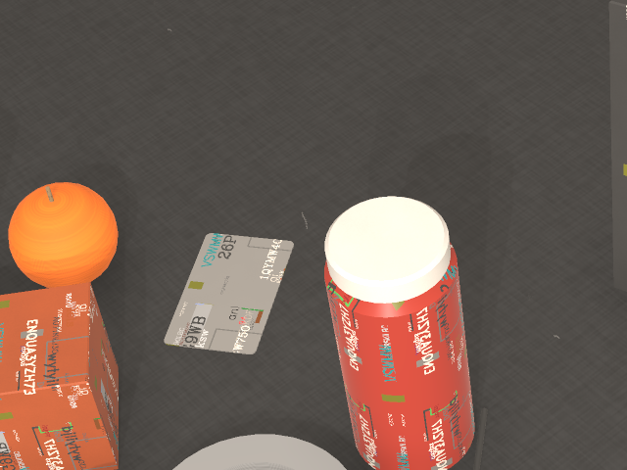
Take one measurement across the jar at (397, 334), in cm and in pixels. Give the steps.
Physical span ~ 6.1 cm
Endpoints: (336, 341), (464, 327)
Span in the image = sqrt((464 - 336)**2 + (341 - 327)**2) = 129 px
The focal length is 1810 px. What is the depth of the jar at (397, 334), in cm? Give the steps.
Depth = focal length * physical span / span in the image = 1810 * 6.1 / 129 = 85.6 cm
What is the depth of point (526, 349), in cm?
97.0
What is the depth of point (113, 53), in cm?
119.0
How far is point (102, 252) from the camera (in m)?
1.019
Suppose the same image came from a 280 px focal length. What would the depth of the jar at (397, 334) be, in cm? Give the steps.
Depth = focal length * physical span / span in the image = 280 * 6.1 / 129 = 13.2 cm
